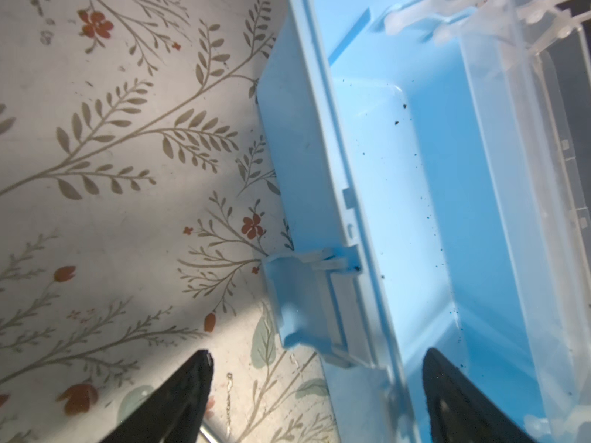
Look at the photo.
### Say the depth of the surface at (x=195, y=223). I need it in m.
Roughly 0.133 m.

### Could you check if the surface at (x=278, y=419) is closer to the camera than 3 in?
No.

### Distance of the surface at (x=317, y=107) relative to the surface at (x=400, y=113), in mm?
Roughly 145 mm.

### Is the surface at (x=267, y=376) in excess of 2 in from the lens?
Yes.

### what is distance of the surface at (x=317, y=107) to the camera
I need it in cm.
Roughly 8.8 cm.

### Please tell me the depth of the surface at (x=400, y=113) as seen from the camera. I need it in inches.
Roughly 7.9 in.

